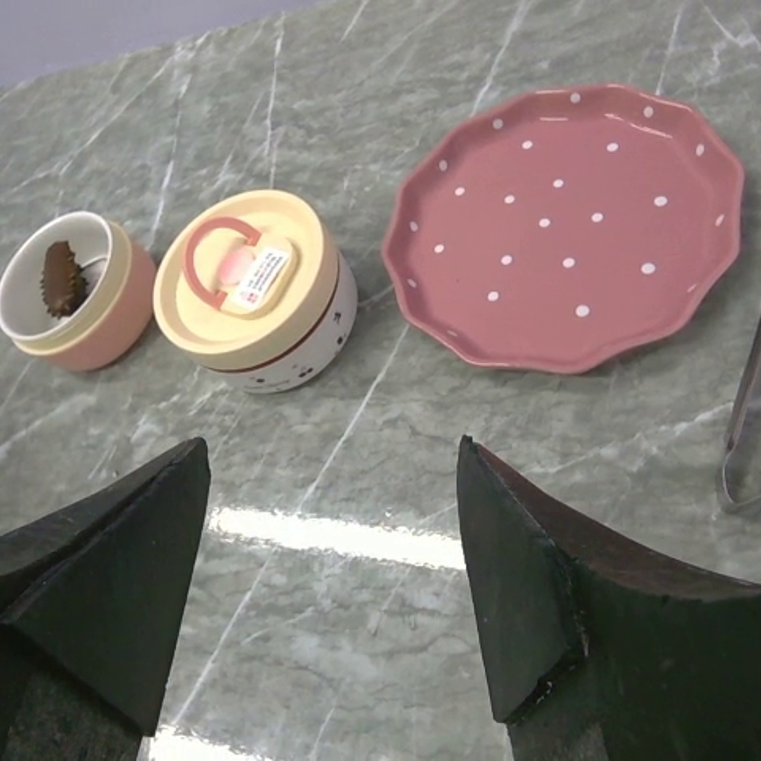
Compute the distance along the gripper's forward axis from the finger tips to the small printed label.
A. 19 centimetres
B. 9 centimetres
A
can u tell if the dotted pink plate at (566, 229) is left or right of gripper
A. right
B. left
A
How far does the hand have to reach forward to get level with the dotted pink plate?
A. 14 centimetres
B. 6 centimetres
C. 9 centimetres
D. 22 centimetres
D
